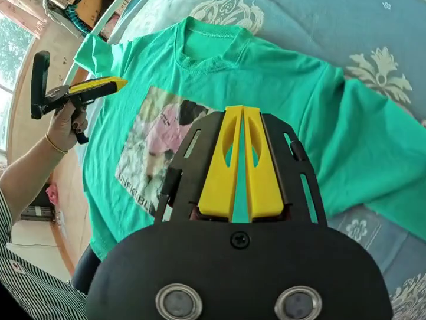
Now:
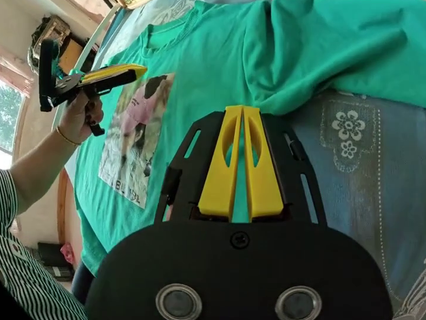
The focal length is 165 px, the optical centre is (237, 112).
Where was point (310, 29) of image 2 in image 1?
[370, 131]
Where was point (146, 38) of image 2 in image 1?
[182, 34]
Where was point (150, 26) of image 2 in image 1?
[189, 19]
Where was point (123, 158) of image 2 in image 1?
[148, 177]
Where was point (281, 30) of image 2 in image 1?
[346, 126]
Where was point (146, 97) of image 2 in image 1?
[180, 122]
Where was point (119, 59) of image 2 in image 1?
[146, 45]
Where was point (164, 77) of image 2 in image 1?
[205, 110]
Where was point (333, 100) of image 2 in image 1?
[355, 208]
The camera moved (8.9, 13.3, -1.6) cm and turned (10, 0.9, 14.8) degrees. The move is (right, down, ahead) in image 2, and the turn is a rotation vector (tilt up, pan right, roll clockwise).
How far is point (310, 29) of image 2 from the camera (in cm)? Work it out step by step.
Match in image 1: (370, 131)
Lens distortion: too large to triangulate
Estimated depth ≈ 21.3 cm
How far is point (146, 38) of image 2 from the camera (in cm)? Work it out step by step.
Match in image 1: (182, 34)
Lens distortion: too large to triangulate
Estimated depth ≈ 42.4 cm
